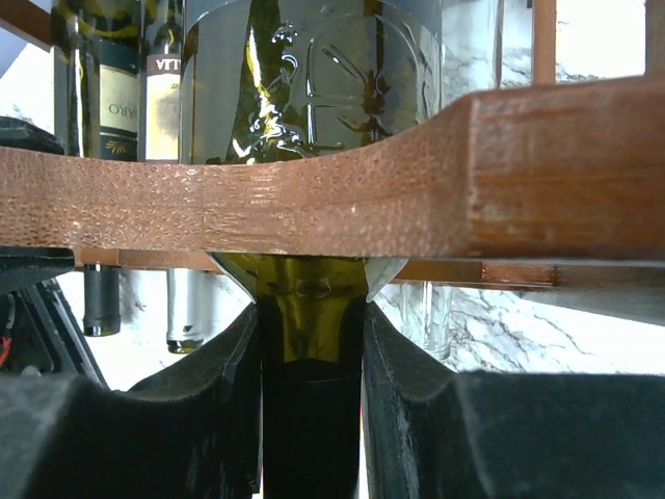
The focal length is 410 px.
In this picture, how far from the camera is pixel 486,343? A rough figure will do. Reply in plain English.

About 276 millimetres from the camera.

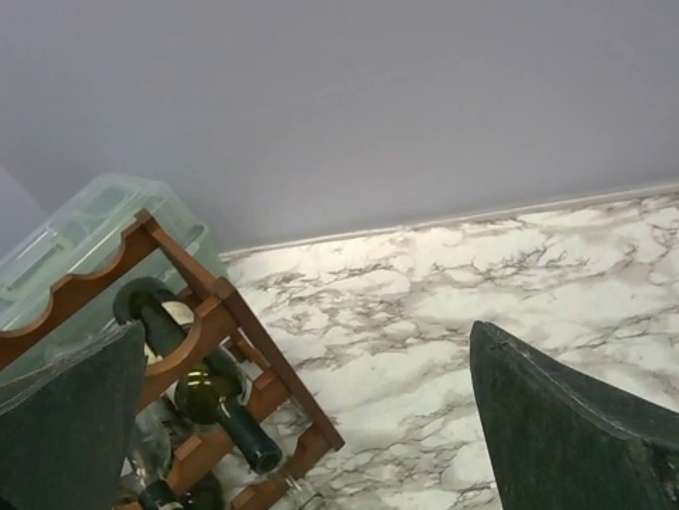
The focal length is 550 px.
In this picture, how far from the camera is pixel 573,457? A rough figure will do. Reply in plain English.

About 87 millimetres from the camera.

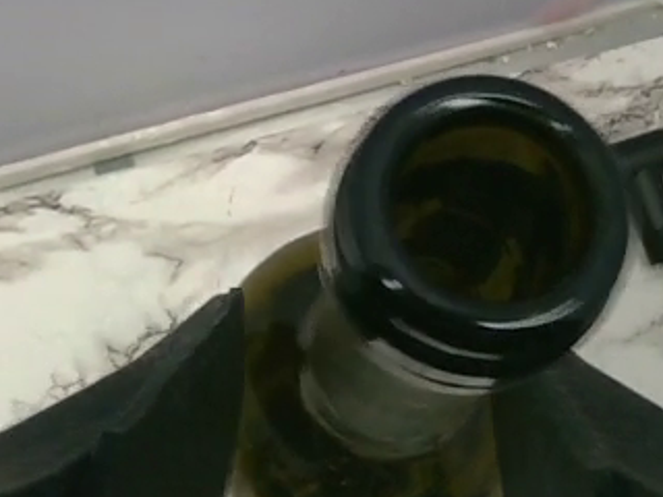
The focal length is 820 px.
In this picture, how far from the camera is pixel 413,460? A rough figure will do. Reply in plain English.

About 153 millimetres from the camera.

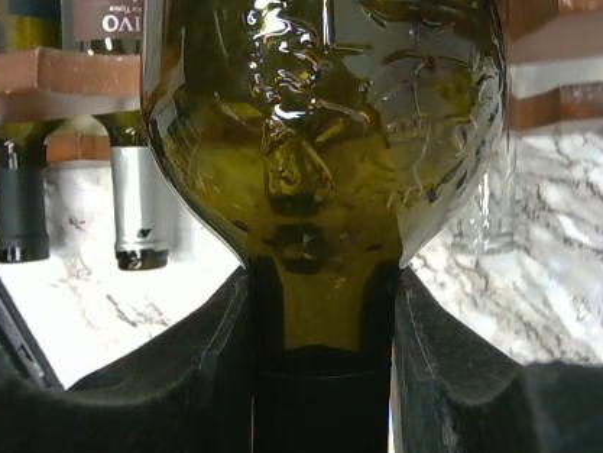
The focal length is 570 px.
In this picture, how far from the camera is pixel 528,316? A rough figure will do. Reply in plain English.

About 265 millimetres from the camera.

